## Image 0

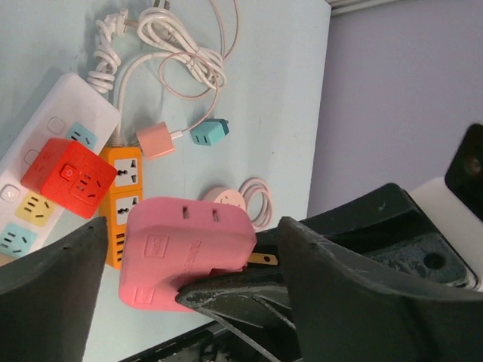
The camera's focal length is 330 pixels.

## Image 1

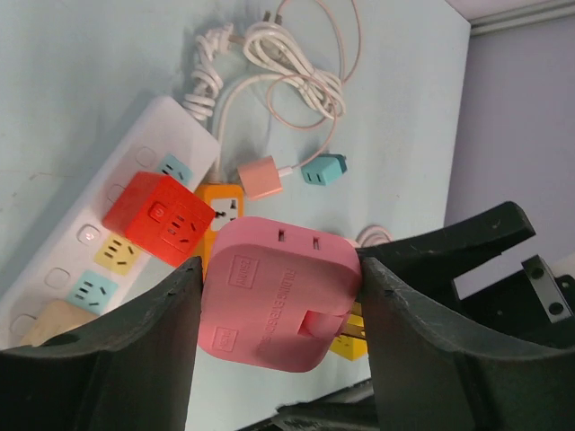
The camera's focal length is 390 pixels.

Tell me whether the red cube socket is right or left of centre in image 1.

left

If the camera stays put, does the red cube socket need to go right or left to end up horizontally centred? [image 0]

right

